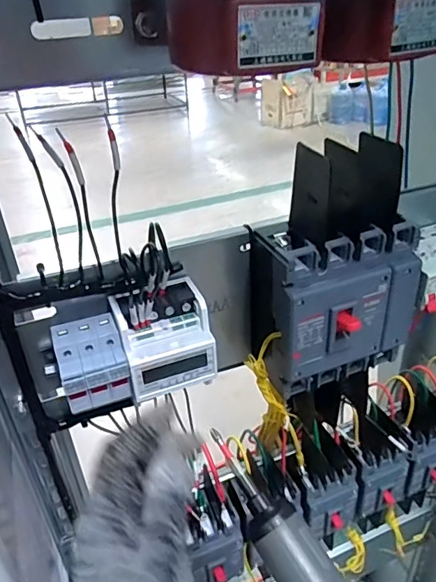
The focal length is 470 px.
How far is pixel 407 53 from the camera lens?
0.928 ft

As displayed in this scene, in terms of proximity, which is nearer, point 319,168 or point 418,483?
point 319,168

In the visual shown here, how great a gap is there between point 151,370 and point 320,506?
353mm

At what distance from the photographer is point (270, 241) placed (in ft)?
1.408

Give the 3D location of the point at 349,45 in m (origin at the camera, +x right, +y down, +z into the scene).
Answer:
(0.082, -0.154, 0.294)

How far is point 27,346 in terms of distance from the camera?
1.397ft

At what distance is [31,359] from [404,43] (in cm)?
38.0

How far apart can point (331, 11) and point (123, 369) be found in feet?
0.975

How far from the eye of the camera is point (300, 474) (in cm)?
61.0

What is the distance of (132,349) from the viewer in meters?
0.394

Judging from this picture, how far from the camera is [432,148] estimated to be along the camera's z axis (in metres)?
0.703

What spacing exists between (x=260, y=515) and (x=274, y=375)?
0.191 m

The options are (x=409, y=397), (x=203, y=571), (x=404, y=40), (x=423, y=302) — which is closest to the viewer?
(x=404, y=40)

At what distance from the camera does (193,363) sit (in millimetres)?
412

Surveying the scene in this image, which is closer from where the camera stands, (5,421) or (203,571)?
(5,421)

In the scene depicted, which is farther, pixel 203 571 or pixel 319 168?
pixel 203 571

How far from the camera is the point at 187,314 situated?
0.416 meters

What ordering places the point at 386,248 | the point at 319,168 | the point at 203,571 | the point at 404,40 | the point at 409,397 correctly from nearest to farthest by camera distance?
the point at 404,40 → the point at 319,168 → the point at 386,248 → the point at 203,571 → the point at 409,397

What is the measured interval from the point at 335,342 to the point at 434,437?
1.071 feet

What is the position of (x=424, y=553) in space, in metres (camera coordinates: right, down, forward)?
(0.435, 0.552, 1.001)

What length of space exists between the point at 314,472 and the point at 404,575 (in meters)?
0.732

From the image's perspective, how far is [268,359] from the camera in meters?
0.478

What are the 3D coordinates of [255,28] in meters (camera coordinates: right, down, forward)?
(0.020, -0.136, 0.244)
